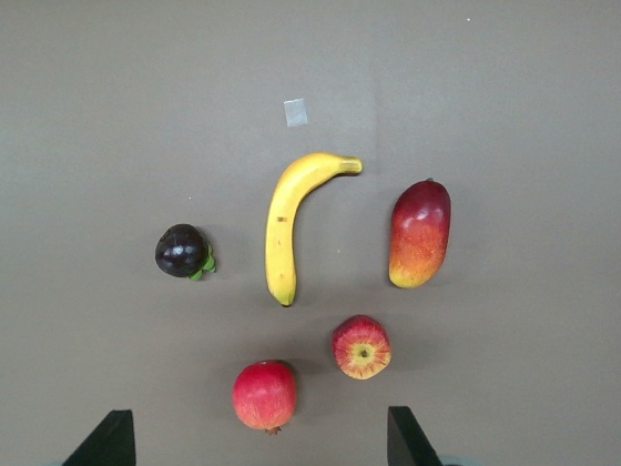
Sliding a ruler held flat across the picture from its top edge downward, which of the apple near x=359, y=340 or the banana near x=315, y=168 does the ruler reach first?
=> the banana
If a vertical line through the gripper splits the frame and I delete the piece holding the apple near x=359, y=340, is it the right or left piece that gets deleted?
=> right
